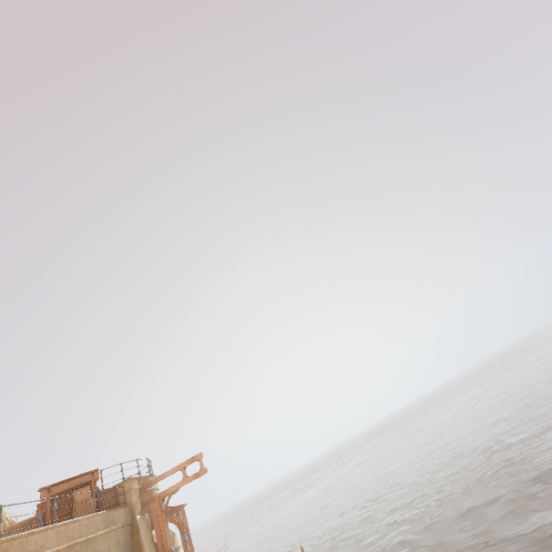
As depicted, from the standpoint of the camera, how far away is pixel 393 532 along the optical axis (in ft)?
64.9

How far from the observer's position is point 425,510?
800 inches

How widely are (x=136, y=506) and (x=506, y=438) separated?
97.8 ft

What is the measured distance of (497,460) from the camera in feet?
71.6

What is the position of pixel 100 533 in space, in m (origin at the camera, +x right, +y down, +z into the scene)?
(-6.99, 10.28, 11.65)

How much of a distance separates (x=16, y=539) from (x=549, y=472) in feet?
78.9

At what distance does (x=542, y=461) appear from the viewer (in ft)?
57.6

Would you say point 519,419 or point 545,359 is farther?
point 545,359

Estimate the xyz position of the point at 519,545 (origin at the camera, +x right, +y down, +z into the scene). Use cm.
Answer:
(982, 1084, 1162)

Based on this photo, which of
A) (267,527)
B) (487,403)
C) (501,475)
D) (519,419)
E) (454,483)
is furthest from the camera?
(267,527)

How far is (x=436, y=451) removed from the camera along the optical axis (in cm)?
3640

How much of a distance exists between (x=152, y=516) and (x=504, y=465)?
2297 cm

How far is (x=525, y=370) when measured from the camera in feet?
214

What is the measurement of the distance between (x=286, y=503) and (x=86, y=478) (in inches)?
3246

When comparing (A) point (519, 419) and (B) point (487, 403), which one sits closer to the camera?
(A) point (519, 419)

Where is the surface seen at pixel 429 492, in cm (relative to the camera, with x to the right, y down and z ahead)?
(1247, 1756, 2349)

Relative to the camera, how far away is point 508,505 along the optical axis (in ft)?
49.1

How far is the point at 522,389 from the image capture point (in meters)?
44.4

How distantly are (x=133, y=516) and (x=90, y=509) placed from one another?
6.71 ft

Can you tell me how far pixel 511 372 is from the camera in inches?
3079

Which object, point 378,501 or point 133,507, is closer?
point 133,507

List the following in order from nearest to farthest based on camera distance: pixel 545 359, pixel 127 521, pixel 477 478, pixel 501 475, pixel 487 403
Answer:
pixel 127 521, pixel 501 475, pixel 477 478, pixel 487 403, pixel 545 359

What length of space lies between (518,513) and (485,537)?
209cm
